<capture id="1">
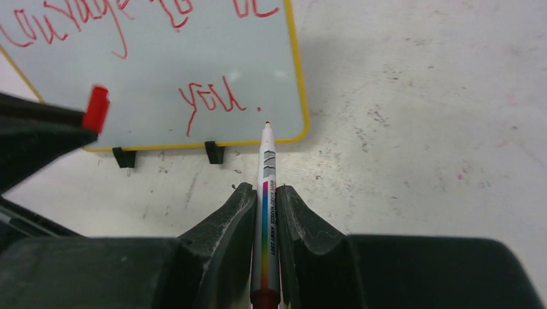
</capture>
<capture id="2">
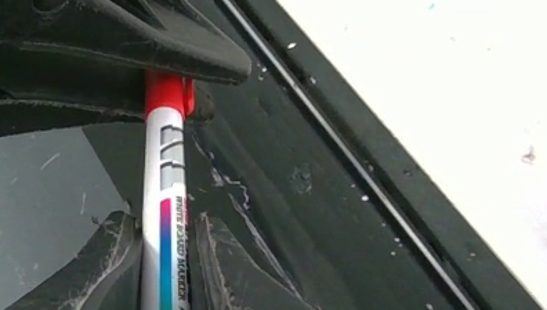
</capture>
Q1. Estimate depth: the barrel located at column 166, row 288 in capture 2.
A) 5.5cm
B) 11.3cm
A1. B

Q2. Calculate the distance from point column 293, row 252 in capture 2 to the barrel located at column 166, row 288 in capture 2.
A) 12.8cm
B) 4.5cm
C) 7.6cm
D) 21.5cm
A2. D

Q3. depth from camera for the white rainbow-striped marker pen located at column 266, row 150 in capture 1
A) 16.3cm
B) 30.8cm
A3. A

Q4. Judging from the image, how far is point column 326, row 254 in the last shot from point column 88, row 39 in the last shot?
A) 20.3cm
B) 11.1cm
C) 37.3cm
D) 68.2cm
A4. A

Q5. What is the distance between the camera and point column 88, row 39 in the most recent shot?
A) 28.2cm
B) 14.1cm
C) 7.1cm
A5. B

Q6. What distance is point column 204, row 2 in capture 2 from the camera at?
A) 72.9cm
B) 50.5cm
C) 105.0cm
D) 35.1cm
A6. D

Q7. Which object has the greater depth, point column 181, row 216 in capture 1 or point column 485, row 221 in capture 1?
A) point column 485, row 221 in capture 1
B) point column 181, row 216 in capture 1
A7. B

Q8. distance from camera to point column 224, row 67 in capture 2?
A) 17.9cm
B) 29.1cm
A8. A

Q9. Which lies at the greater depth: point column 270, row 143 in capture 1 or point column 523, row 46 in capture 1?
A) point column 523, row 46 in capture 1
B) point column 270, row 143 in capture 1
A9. A

